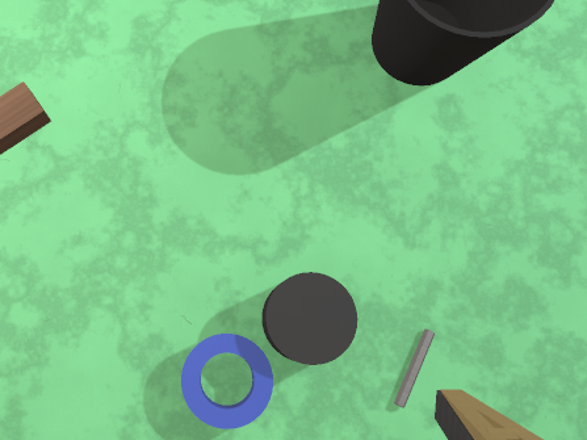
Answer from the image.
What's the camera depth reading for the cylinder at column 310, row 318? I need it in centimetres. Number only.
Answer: 38.4
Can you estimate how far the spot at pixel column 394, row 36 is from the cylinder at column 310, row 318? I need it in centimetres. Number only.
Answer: 17.4
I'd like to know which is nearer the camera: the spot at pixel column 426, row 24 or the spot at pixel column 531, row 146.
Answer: spot at pixel column 426, row 24
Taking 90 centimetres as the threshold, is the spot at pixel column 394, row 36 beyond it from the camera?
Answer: No.
